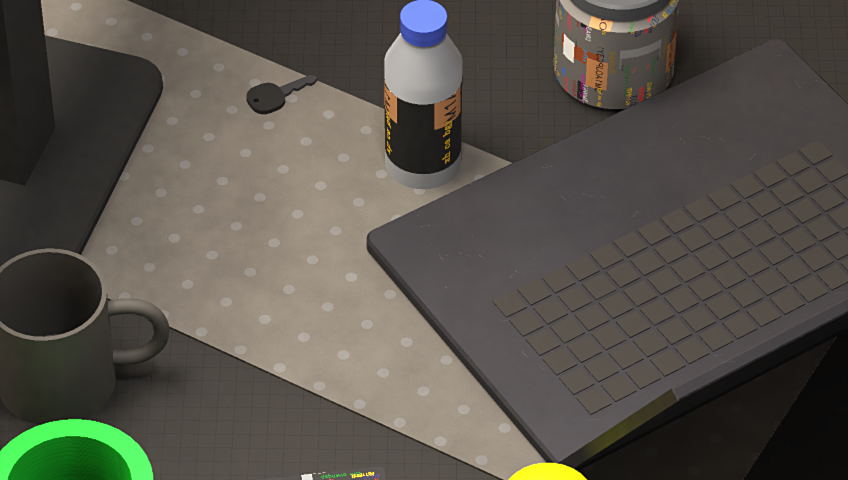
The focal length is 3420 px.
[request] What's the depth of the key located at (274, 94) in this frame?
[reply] 7.7ft
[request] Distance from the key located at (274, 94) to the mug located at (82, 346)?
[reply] 1.0ft
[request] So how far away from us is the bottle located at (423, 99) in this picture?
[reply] 7.3ft
